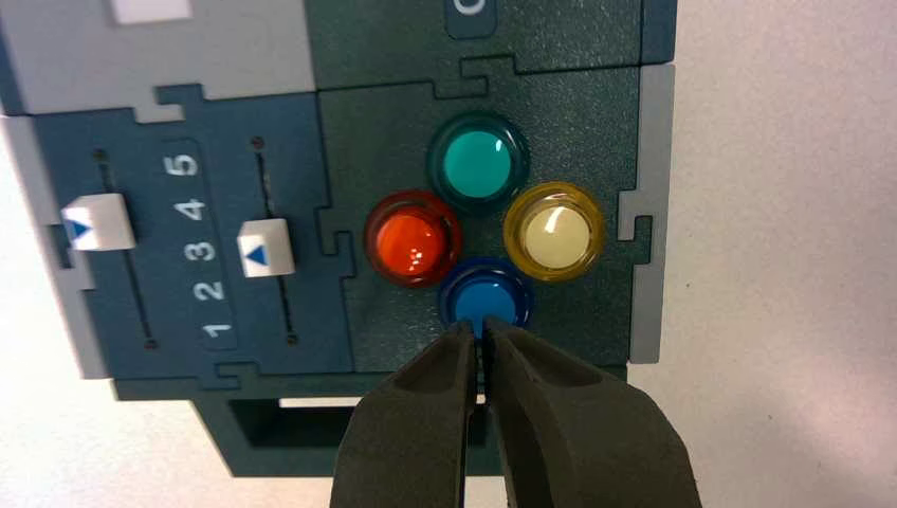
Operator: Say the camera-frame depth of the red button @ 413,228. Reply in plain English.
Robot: The depth of the red button @ 413,228 is 14 centimeters.
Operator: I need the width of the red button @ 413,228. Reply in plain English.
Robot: The real-world width of the red button @ 413,228 is close to 3 centimeters.
